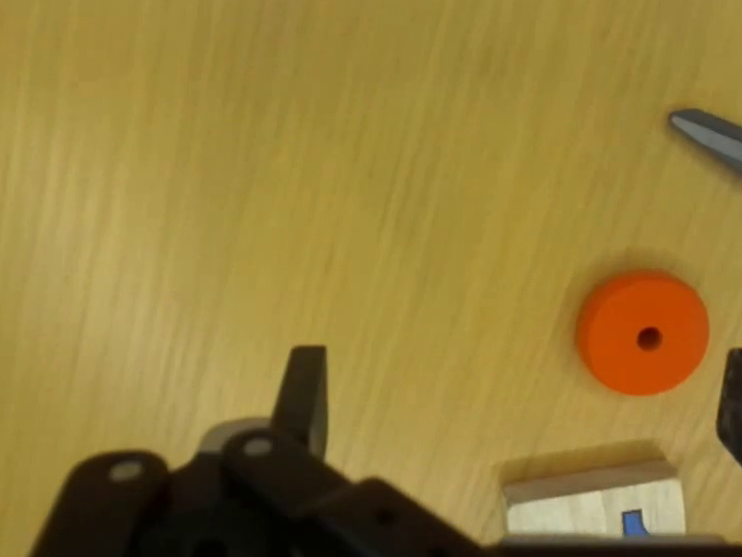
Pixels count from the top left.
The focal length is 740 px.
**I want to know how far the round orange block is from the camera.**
~8.3 inches

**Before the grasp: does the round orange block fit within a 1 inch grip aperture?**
No

